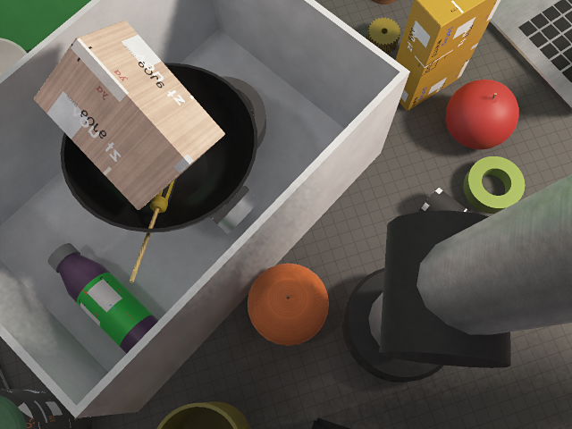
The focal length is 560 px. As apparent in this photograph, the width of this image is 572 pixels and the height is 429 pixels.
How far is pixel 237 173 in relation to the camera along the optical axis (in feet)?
1.703

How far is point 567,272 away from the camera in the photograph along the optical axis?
0.233m

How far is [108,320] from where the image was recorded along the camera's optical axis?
54.7 centimetres

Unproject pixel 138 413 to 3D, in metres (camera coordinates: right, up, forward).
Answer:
(-0.148, -0.198, 0.563)

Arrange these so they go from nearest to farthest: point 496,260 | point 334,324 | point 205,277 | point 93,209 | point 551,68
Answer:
point 496,260 < point 205,277 < point 93,209 < point 334,324 < point 551,68

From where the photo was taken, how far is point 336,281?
1.971 feet

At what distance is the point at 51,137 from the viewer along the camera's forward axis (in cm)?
58.7

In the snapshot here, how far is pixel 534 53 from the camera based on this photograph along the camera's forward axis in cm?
67.0

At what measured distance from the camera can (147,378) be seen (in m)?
0.493

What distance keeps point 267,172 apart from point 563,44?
1.266 ft

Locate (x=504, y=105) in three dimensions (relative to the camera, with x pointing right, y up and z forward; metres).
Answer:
(0.227, 0.113, 0.586)

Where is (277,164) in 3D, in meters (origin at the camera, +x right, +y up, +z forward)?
(-0.010, 0.056, 0.640)

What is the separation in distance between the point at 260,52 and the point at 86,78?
27.5 centimetres

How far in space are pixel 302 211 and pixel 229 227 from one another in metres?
0.090

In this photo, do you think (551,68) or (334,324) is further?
(551,68)

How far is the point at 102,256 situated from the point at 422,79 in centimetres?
39.2

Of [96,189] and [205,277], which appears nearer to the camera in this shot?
[205,277]

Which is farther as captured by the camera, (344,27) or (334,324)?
(334,324)

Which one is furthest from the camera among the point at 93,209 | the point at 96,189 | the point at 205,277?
the point at 96,189

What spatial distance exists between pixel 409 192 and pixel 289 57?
200mm

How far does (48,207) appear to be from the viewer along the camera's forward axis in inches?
24.69

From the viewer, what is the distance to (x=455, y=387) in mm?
567

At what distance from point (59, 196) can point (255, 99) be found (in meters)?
0.245
